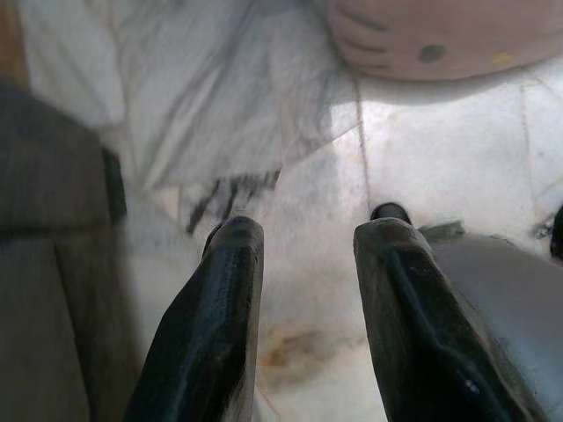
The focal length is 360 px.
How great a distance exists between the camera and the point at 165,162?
0.67 m

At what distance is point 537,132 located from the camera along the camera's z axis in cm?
57.4

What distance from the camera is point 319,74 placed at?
614 millimetres

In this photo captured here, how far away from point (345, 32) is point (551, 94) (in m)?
0.36

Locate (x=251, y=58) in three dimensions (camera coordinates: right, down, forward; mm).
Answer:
(-55, -269, 631)

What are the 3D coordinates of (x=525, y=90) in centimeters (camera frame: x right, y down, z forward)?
(39.7, -19.4, 57.1)

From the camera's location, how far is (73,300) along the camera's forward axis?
1.642ft

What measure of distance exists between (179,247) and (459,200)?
50.6 centimetres

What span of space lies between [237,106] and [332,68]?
179mm

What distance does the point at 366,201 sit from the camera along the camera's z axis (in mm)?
613

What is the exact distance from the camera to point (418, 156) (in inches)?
23.58

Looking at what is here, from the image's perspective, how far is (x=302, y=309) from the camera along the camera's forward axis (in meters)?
0.64

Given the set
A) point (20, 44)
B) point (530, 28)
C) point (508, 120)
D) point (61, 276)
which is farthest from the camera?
point (20, 44)

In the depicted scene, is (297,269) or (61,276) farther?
(297,269)

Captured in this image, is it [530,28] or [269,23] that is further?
[269,23]

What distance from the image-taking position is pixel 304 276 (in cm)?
63.4

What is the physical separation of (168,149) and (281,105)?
0.23m

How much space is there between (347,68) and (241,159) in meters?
0.24

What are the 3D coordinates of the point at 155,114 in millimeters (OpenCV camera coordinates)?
(-237, -178, 665)

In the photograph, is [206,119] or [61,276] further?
[206,119]

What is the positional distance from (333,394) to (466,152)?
1.594 ft

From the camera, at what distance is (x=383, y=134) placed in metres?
0.60

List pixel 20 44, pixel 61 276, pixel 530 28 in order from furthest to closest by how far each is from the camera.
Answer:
pixel 20 44, pixel 61 276, pixel 530 28
